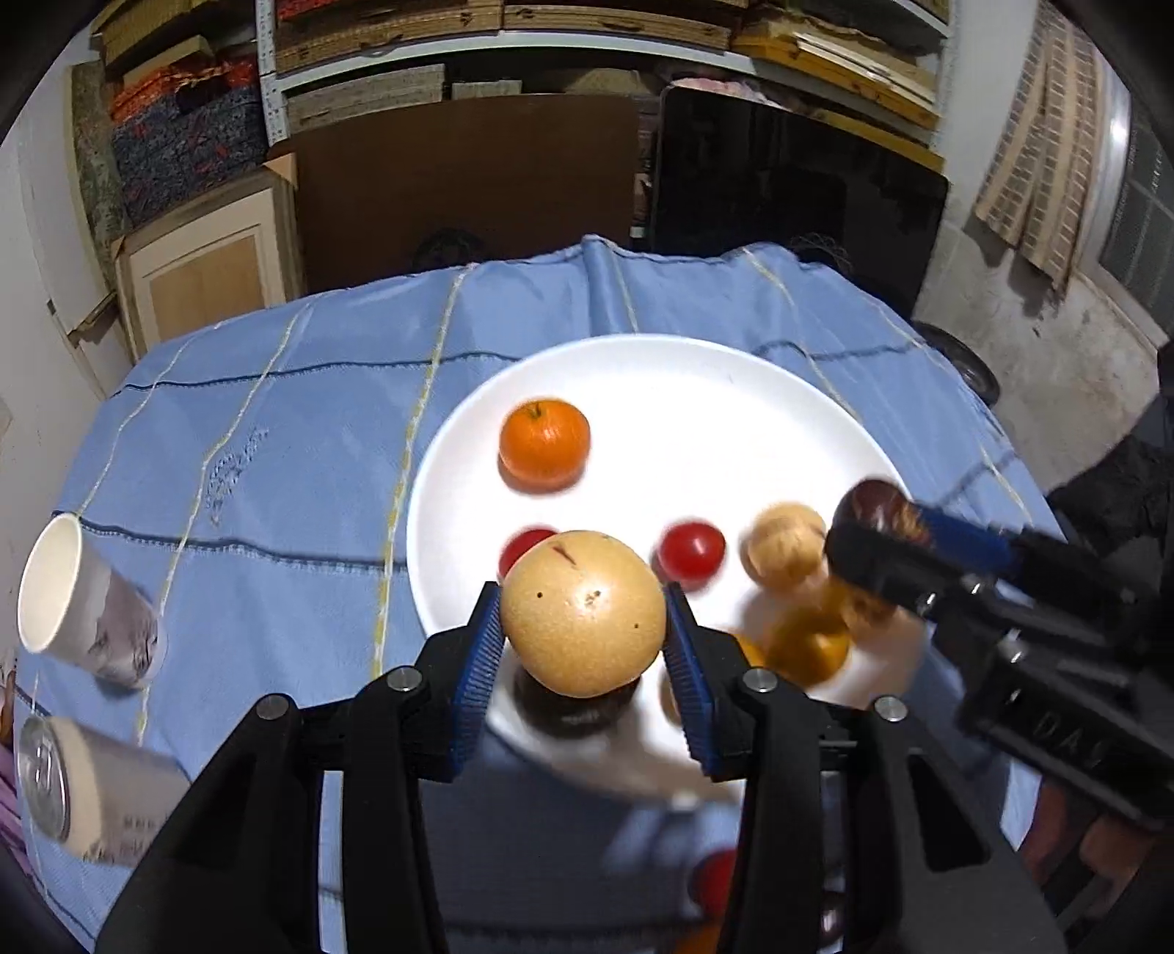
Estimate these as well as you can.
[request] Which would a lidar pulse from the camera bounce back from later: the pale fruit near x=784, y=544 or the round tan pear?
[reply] The pale fruit.
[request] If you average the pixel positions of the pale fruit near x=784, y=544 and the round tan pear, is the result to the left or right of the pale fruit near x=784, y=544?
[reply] Left.
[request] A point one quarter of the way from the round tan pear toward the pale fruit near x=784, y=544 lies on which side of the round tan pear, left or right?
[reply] Right.
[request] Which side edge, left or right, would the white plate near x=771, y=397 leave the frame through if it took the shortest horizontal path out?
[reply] Right.
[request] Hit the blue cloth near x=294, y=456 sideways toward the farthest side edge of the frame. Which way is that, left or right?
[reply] Right.
